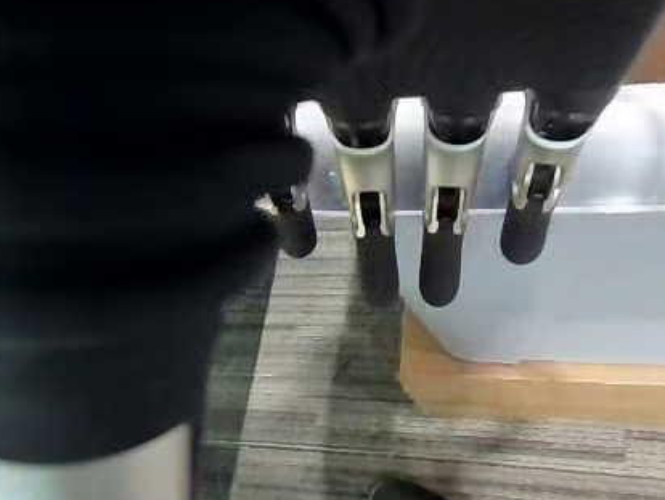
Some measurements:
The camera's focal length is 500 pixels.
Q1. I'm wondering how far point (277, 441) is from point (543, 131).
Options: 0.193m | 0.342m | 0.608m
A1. 0.608m

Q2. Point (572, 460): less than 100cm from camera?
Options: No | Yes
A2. Yes

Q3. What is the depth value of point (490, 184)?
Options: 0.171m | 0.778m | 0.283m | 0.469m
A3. 0.171m

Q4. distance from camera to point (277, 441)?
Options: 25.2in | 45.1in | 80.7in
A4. 25.2in

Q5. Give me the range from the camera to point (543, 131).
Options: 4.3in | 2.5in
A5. 4.3in

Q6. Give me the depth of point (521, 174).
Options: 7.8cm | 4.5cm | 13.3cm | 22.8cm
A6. 13.3cm

